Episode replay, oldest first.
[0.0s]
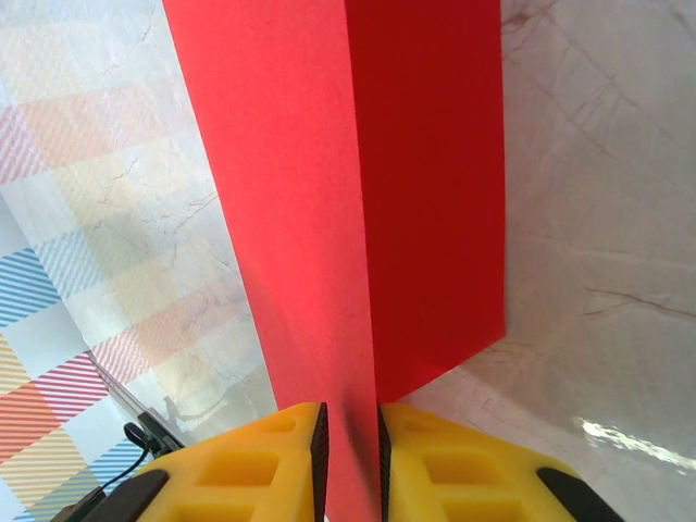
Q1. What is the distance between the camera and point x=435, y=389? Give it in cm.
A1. About 11 cm.

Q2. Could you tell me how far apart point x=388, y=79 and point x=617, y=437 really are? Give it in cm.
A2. About 8 cm.

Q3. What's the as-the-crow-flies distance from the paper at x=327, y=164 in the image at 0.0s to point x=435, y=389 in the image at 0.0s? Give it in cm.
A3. About 7 cm.

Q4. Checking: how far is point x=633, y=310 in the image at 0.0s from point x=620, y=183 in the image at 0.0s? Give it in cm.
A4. About 2 cm.

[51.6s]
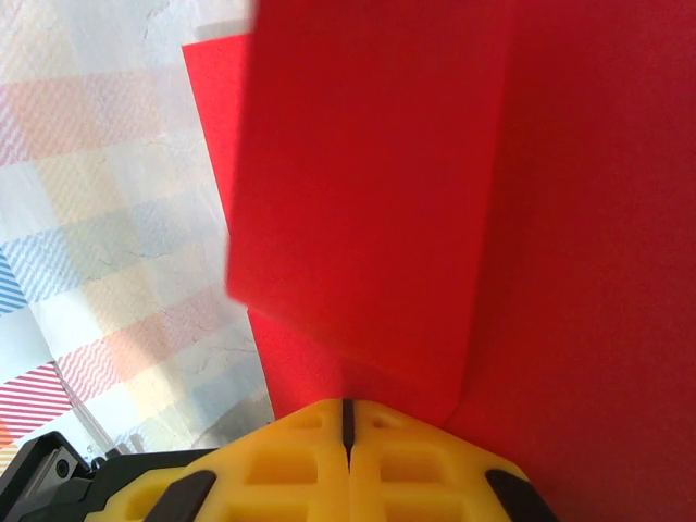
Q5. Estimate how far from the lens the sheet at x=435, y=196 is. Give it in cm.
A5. About 6 cm.

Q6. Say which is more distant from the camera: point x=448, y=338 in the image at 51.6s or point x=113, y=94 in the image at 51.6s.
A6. Point x=113, y=94 in the image at 51.6s.

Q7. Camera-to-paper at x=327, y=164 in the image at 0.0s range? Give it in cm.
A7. About 6 cm.

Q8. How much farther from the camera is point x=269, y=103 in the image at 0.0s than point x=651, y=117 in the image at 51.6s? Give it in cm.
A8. 3 cm.

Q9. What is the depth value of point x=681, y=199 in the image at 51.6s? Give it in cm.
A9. About 4 cm.

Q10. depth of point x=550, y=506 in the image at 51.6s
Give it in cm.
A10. About 6 cm.

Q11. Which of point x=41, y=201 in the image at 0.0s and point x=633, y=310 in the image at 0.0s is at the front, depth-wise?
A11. Point x=633, y=310 in the image at 0.0s.

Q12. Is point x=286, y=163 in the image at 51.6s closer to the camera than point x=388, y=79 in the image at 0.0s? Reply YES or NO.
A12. NO.

